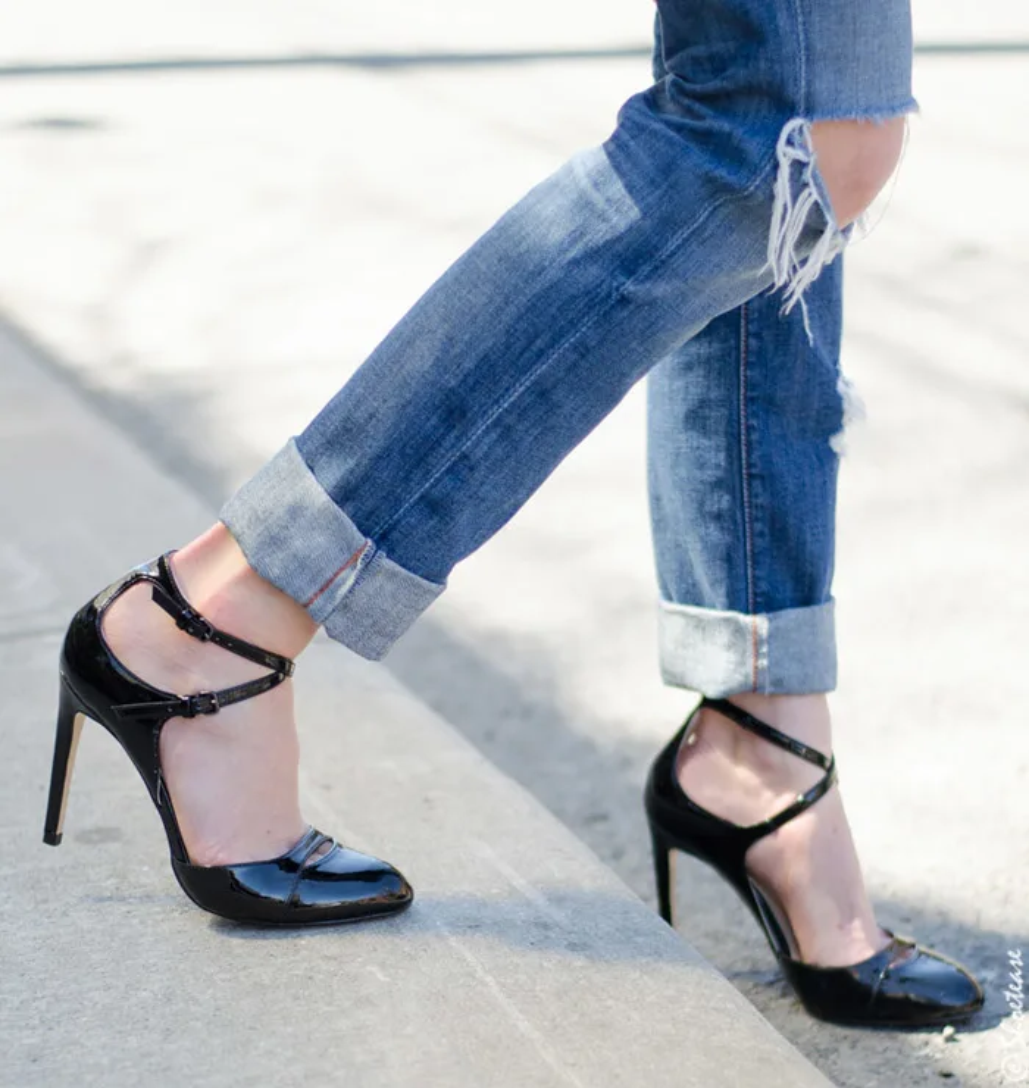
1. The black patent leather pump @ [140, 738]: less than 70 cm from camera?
No
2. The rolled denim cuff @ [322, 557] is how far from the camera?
About 155.1 cm
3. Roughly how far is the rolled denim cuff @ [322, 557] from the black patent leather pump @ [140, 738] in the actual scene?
About 18.4 cm
